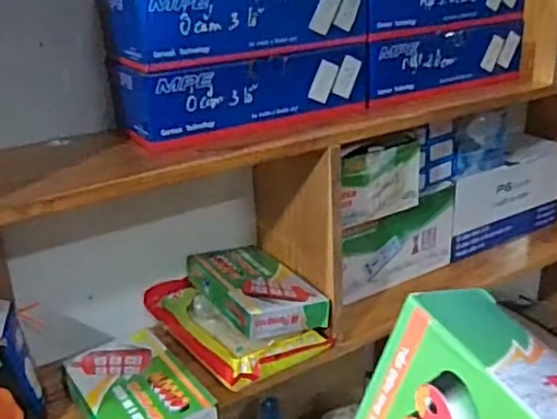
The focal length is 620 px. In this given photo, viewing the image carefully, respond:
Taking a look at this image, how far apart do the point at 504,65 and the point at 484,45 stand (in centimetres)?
5.4

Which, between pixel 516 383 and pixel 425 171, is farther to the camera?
pixel 425 171

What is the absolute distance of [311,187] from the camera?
30.50 inches

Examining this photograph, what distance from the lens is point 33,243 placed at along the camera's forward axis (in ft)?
2.578

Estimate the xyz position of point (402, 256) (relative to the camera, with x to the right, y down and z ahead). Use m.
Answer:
(0.194, 0.074, 0.959)

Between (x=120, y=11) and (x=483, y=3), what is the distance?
19.68 inches

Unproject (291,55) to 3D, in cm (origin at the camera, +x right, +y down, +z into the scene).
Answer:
(1.5, -17.9, 72.7)

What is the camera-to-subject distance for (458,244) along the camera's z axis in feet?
3.354

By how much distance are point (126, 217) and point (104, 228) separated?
33 millimetres

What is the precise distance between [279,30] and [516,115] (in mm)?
663

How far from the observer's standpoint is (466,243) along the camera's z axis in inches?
40.68

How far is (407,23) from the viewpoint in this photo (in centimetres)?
80.7

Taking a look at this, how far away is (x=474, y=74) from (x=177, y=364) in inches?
22.98

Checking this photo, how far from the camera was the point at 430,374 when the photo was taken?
0.205m

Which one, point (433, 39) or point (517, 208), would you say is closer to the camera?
point (433, 39)

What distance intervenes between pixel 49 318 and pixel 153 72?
1.188 ft

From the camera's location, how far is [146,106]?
2.224ft

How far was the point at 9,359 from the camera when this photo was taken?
2.218 feet

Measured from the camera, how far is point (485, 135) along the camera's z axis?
3.141ft

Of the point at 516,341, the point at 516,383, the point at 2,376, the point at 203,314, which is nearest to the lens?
the point at 516,383

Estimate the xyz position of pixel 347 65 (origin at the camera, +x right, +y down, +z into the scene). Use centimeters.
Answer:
(8.7, -18.0, 77.8)

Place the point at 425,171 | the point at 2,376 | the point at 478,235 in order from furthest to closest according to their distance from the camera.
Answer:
the point at 478,235
the point at 425,171
the point at 2,376
